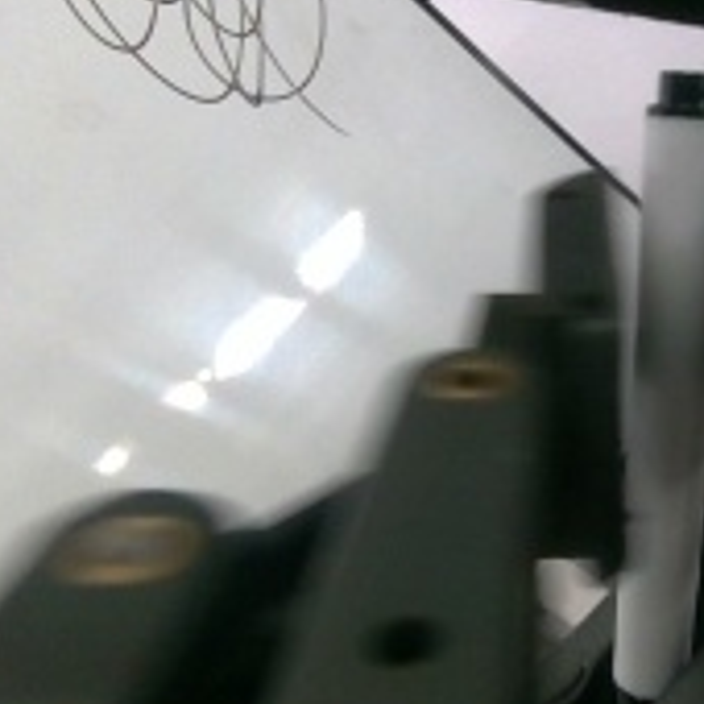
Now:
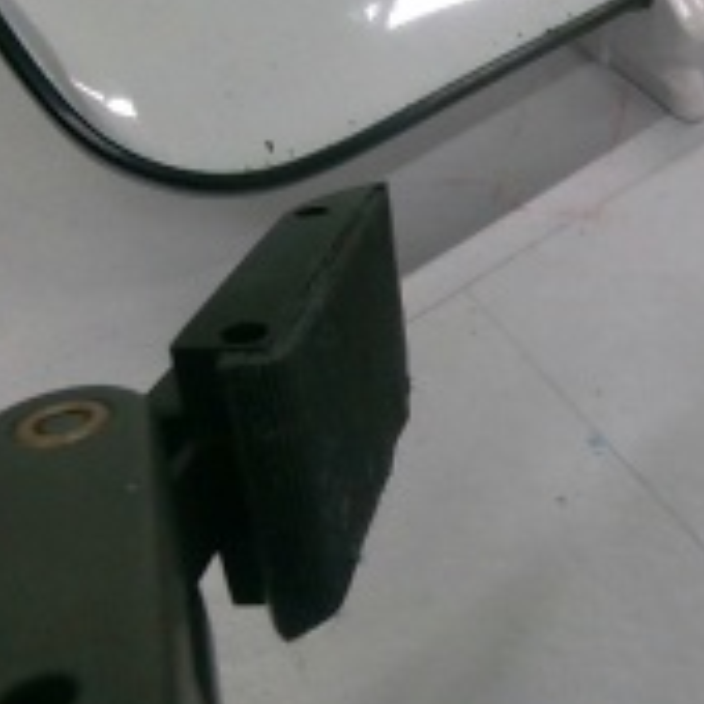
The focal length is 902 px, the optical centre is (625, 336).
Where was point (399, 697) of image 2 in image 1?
out of view
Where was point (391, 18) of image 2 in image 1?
out of view
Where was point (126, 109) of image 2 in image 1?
out of view
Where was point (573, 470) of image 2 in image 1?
out of view
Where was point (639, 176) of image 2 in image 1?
out of view
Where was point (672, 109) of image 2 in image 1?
out of view
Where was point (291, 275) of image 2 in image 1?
on the gripper
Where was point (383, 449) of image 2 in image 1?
on the gripper
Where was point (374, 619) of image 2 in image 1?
out of view
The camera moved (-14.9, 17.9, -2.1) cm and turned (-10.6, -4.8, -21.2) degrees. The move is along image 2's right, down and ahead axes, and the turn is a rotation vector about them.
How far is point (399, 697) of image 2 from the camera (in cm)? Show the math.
Same point in image 1: out of view, so can't triangulate
Depth by eye: about 13.6 cm
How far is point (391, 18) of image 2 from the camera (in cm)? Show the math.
Same point in image 1: out of view, so can't triangulate
Depth by eye: about 16.0 cm
